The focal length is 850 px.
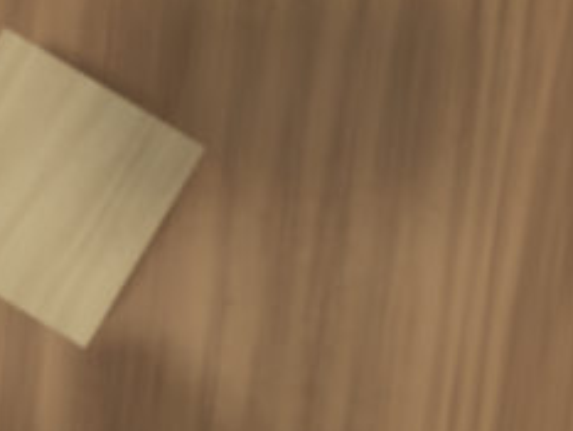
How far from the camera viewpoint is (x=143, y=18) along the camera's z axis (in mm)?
231

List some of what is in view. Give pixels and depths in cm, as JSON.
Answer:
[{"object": "cube", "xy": [45, 188], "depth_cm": 17.8}]

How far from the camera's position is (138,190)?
0.181 metres

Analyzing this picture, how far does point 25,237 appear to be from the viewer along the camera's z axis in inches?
7.00

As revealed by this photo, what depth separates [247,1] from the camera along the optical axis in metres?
0.235
